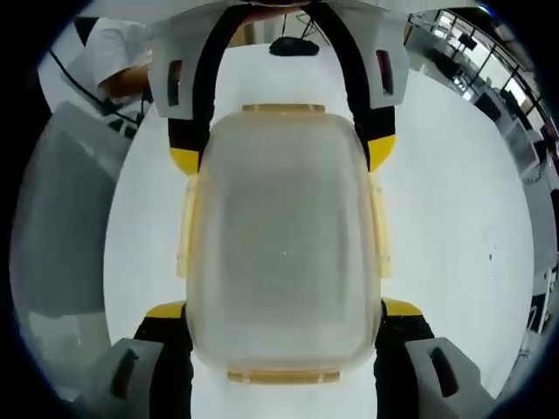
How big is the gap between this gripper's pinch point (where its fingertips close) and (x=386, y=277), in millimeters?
97

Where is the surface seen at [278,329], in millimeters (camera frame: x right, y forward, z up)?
(-2, 94, -67)

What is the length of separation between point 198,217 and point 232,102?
19.5cm

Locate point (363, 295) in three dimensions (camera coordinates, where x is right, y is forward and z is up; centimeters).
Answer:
(5.1, 10.0, -5.0)

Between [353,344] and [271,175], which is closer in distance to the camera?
[353,344]

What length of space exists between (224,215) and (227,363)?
0.096 meters

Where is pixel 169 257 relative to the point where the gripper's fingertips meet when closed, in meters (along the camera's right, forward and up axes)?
(-0.127, 0.034, 0.012)

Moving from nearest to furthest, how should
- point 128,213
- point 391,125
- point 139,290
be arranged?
point 391,125 < point 139,290 < point 128,213

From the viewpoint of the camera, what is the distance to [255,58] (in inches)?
10.45

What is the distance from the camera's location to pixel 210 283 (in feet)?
0.336

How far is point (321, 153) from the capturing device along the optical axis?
0.126m

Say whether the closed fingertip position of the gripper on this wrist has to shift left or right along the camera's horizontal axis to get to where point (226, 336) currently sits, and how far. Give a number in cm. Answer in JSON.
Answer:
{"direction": "left", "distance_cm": 4.4}

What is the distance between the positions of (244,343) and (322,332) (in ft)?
0.154

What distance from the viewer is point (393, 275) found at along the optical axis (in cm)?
15.6

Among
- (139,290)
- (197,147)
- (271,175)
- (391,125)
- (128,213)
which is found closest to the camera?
(391,125)

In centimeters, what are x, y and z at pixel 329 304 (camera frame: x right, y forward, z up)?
(2.9, 10.0, -5.4)

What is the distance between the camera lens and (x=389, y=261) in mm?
161

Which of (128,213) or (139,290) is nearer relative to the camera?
(139,290)

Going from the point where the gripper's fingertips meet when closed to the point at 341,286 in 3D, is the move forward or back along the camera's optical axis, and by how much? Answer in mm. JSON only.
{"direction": "back", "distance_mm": 24}

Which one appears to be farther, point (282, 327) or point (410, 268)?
point (410, 268)

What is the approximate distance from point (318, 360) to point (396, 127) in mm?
294

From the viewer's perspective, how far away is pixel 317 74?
0.246 meters

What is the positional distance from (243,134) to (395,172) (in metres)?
0.177

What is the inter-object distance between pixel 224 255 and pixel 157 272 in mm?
112

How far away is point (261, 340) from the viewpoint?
0.090m

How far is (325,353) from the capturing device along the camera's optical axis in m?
0.085

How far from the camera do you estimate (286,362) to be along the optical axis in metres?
0.083
